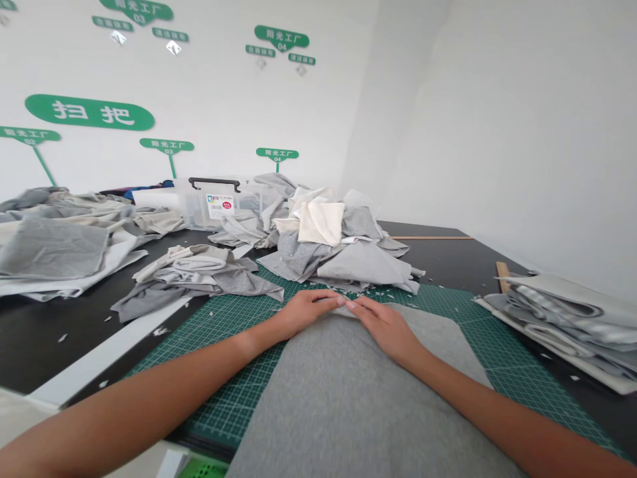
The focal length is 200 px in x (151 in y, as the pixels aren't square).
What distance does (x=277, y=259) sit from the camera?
1.991 feet

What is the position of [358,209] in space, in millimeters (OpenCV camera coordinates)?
(122, -122, 649)

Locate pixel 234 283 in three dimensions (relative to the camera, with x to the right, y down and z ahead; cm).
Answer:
(-19.5, 13.6, 45.9)

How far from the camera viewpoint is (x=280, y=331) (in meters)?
0.31

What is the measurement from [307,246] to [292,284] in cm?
13.4

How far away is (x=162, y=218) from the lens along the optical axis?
2.614ft

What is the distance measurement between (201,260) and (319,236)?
0.29 meters

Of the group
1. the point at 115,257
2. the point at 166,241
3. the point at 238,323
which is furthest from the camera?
the point at 166,241

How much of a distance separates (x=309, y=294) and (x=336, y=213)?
1.007 feet

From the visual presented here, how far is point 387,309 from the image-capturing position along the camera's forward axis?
0.36 metres

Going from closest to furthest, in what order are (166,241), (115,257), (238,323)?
(238,323), (115,257), (166,241)

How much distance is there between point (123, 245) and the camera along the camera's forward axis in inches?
22.11

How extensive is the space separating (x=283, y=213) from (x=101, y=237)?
1.752 ft

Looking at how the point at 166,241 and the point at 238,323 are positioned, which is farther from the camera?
the point at 166,241

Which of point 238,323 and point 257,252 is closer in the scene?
point 238,323

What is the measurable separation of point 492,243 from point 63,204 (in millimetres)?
1993

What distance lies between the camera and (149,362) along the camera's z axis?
285mm

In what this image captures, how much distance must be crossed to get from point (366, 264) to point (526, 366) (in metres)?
0.34

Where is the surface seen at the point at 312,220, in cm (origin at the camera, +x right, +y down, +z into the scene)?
(-1.7, -7.1, 57.1)

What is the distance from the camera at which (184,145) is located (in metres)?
1.36

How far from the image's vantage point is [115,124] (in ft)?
3.89

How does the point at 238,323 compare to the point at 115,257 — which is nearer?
the point at 238,323

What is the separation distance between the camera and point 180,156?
1402 mm
